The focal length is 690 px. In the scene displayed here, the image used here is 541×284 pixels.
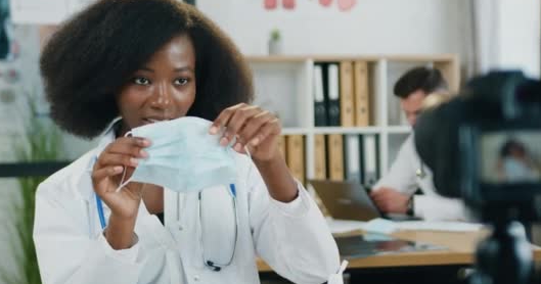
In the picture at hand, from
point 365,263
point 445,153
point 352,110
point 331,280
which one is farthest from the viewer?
point 352,110

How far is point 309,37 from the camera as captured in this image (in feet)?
14.4

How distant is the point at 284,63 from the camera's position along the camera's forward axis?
426 cm

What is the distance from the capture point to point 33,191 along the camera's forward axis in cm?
315

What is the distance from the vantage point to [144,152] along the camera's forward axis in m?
1.24

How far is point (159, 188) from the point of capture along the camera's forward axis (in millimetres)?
1595

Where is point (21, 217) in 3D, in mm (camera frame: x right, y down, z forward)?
(-1139, 344, 3178)

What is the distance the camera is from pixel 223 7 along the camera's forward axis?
4288mm

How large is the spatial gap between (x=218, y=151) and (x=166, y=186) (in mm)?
118

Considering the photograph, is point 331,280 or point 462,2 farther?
point 462,2

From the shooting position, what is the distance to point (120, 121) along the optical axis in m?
1.62

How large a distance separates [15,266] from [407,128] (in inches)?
91.9

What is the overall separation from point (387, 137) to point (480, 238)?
3684 millimetres

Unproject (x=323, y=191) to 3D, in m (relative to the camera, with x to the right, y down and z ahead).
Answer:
(0.23, 0.21, 2.91)

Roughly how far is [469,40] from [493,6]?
31 cm

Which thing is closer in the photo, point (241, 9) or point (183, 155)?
point (183, 155)

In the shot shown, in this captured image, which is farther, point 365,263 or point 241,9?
point 241,9

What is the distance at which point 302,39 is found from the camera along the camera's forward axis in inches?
173

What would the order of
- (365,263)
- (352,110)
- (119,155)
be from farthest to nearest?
(352,110) > (365,263) > (119,155)

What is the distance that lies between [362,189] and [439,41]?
217 centimetres

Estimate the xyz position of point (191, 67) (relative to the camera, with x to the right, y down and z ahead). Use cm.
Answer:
(-17, -16, 149)

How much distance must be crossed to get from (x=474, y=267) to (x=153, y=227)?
37.0 inches

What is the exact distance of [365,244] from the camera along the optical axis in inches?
89.0
